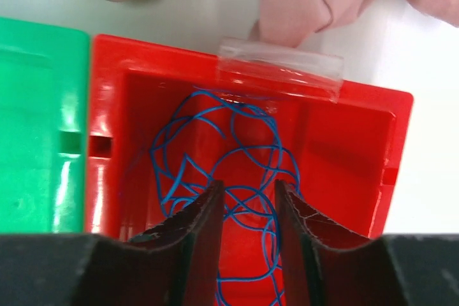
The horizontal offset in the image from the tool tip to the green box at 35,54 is 0.064 metres to the left.
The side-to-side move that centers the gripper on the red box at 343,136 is 0.047 metres to the right.
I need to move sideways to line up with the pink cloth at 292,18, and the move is 0.017 metres to the right.
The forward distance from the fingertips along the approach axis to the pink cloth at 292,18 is 0.024 metres.
